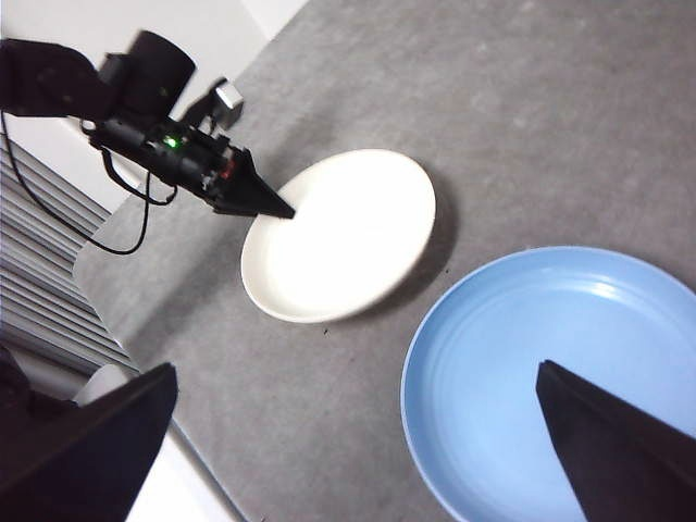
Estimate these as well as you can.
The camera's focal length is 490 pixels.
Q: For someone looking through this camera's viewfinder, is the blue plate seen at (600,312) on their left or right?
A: Right
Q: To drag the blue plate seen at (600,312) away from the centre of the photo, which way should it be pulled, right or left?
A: Right
